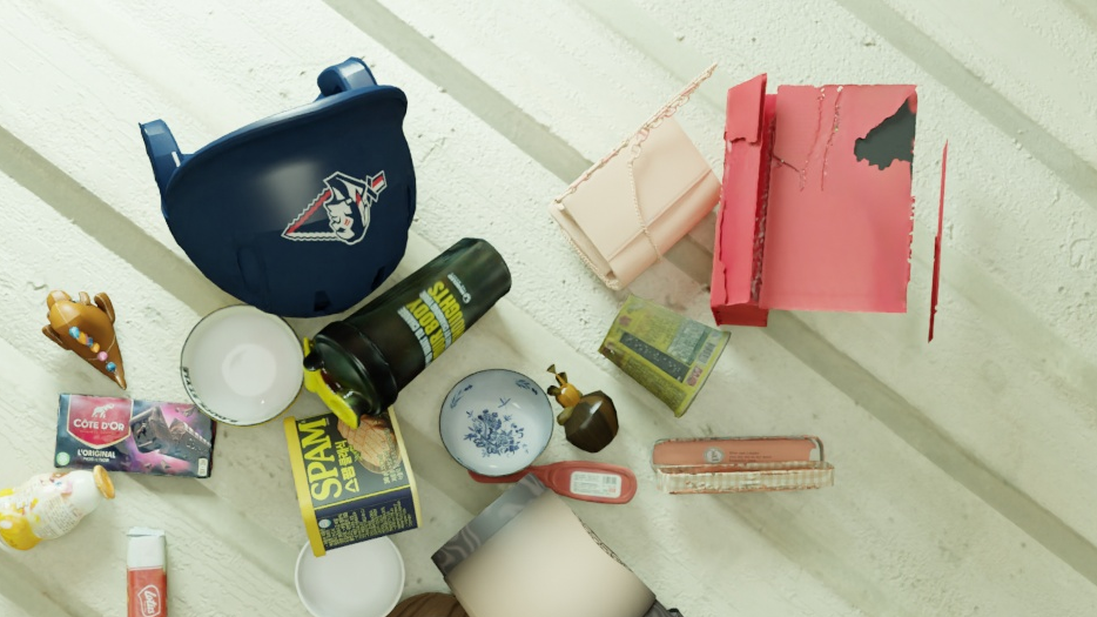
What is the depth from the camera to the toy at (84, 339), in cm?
101.9
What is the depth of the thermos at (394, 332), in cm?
102.8
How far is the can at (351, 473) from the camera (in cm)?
102.3
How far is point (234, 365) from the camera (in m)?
1.011
